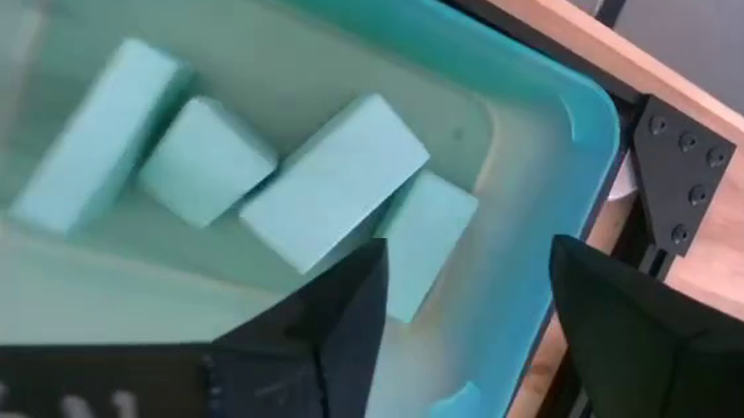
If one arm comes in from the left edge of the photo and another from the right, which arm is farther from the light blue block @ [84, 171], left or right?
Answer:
right
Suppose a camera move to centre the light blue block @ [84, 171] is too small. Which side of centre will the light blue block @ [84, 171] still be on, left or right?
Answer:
left
